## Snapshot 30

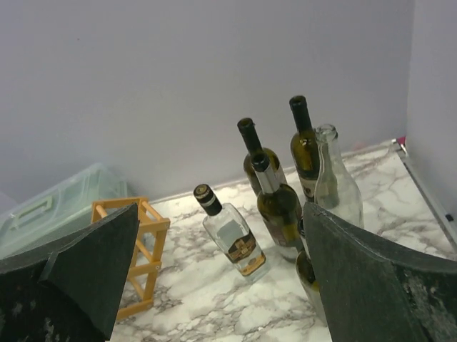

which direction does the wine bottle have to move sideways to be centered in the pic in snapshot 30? left
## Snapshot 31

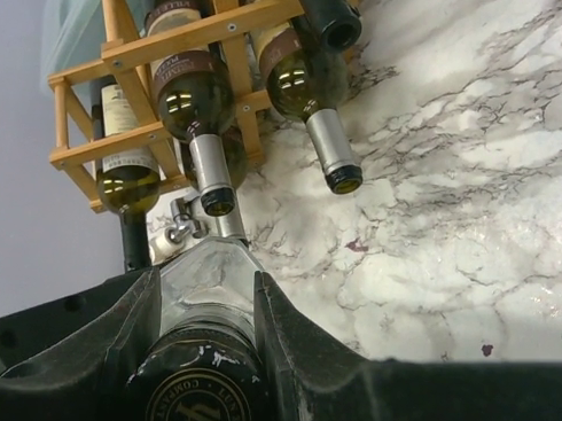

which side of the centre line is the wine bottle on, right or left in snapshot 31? left
